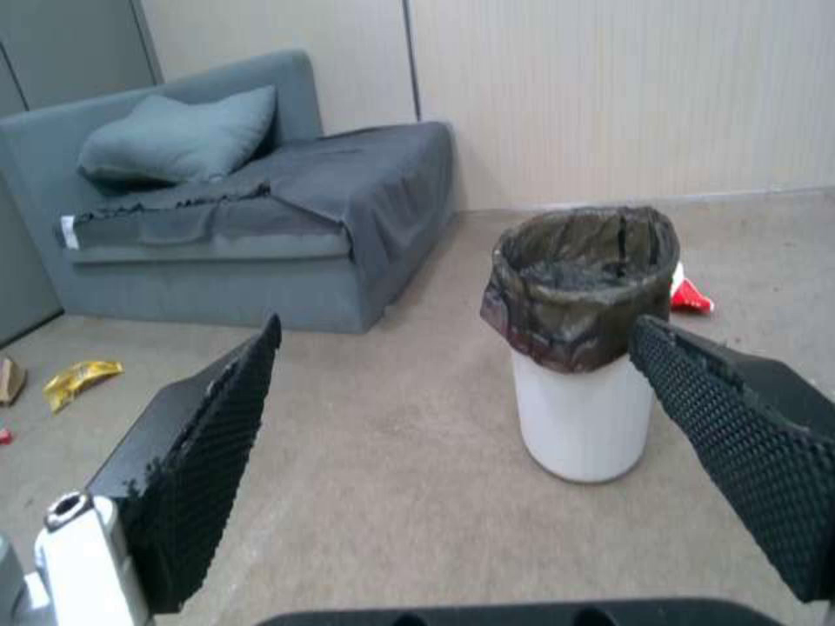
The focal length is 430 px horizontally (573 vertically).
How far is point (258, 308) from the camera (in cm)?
123.2
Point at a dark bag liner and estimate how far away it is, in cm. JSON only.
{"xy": [546, 259], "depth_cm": 70.2}
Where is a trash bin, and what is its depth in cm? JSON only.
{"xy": [587, 389], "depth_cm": 56.9}
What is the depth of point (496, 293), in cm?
62.6
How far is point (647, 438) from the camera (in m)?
0.669
